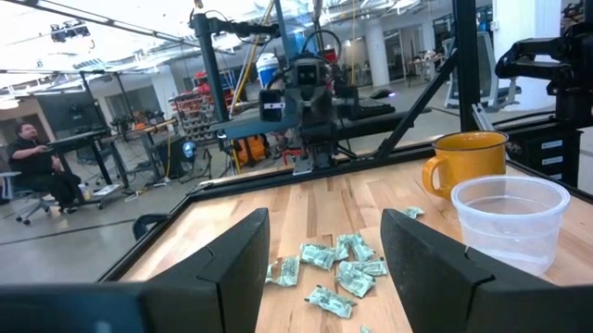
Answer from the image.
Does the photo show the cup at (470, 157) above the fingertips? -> yes
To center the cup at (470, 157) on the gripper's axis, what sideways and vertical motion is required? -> right by 20.5 centimeters, then down by 5.9 centimeters
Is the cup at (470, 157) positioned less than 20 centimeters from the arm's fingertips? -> no
